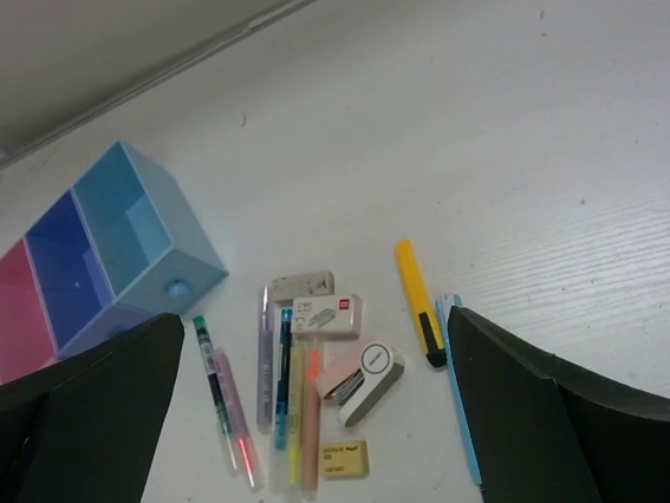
farthest of the light blue tray @ <140, 222> and the pens @ <285, 381>	The light blue tray
depth to the dark blue tray @ <66, 269>	0.492m
deeper object, pixel <26, 36> vs the small stapler @ <364, 376>	Pixel <26, 36>
farthest of the pink tray @ <10, 317> and the yellow cutter @ <420, 301>	The pink tray
the small stapler @ <364, 376> to the light blue tray @ <140, 222> dist	0.321m
viewer distance to the tan eraser @ <344, 458>	0.324m
pixel <65, 154> or pixel <580, 84> nearer camera	Pixel <580, 84>
range to pixel <519, 245>	0.334m
